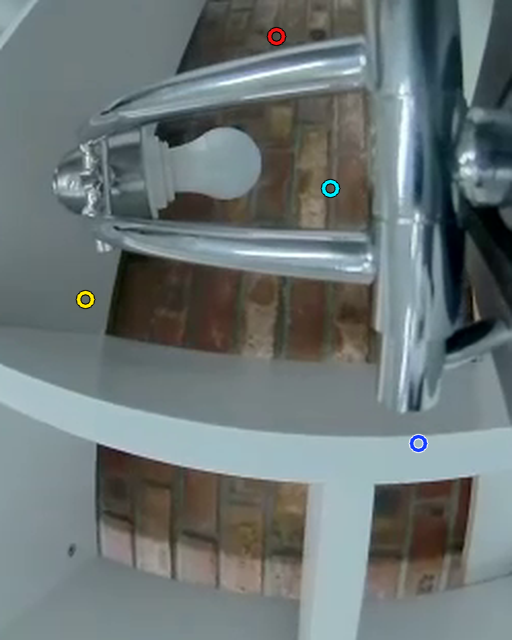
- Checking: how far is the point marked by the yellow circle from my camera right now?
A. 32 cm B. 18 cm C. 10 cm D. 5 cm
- A. 32 cm
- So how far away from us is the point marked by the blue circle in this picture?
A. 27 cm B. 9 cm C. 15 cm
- B. 9 cm
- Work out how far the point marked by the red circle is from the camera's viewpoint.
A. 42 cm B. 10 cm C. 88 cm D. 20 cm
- A. 42 cm
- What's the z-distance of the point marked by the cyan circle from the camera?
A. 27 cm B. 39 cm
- B. 39 cm
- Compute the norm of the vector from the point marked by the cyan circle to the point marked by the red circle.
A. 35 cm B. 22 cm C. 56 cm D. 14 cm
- A. 35 cm
